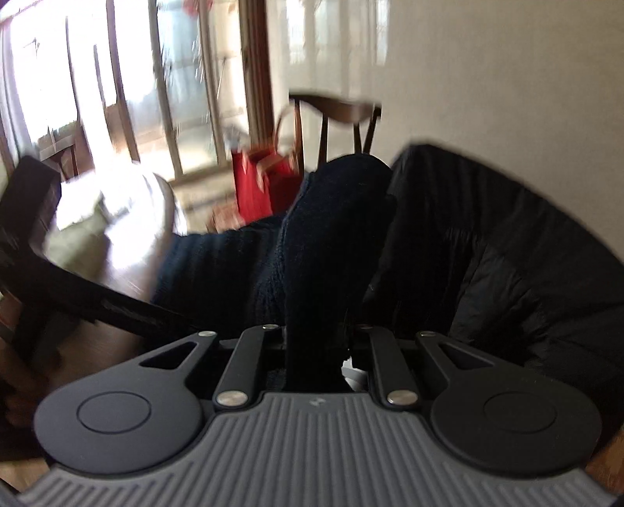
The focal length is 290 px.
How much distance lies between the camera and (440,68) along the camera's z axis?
935mm

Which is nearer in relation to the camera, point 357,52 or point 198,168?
point 357,52

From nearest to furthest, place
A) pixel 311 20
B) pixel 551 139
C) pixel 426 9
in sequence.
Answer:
pixel 551 139 < pixel 426 9 < pixel 311 20

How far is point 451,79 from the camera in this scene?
919mm

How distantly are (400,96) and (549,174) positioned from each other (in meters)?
0.76

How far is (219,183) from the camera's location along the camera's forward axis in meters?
2.41

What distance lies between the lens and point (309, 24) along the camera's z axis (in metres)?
1.51

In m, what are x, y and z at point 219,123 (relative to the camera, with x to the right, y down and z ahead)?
(-0.903, -1.155, 2.408)

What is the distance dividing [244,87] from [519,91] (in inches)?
91.86

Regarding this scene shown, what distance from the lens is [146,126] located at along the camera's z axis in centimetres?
208.9

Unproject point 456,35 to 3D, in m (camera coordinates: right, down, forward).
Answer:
(0.529, -0.810, 0.787)

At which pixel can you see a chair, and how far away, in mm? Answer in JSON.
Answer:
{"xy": [339, 113], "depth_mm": 822}

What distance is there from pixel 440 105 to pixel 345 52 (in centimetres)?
71.0

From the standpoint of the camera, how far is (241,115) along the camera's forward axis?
251.0cm

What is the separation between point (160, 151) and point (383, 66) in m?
2.08

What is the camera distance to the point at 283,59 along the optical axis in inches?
77.06

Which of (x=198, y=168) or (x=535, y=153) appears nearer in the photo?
(x=535, y=153)

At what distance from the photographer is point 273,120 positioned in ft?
8.24
